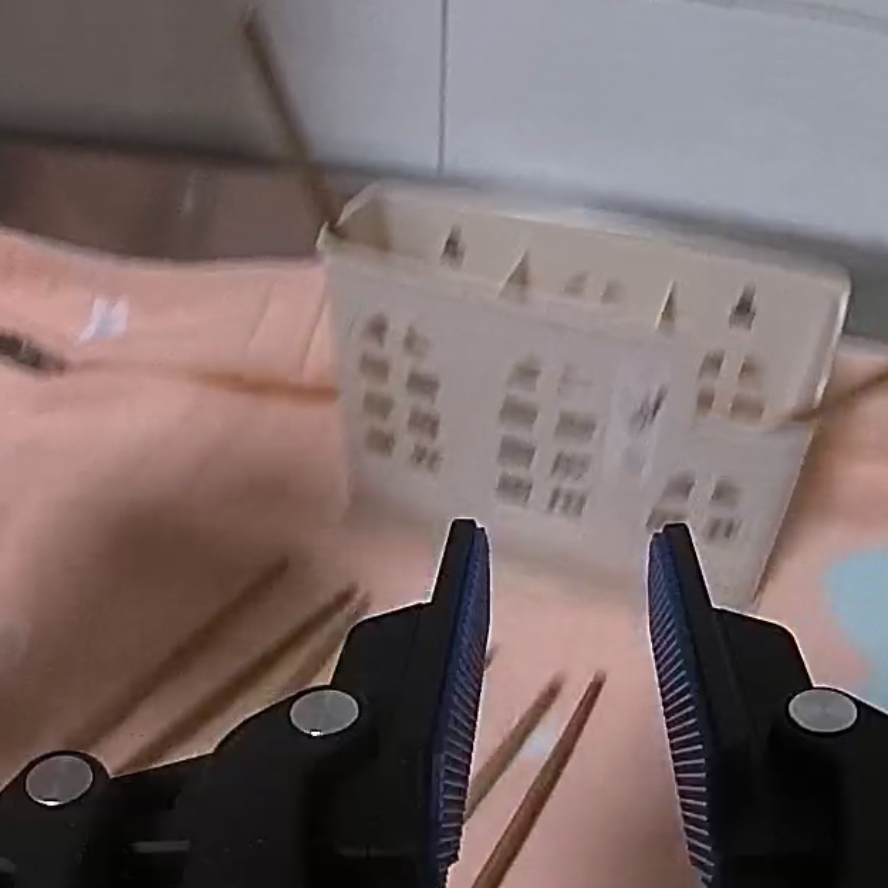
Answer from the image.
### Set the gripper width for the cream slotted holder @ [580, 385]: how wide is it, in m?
About 0.185 m.

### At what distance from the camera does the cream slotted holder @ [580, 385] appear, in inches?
About 12.1 in.

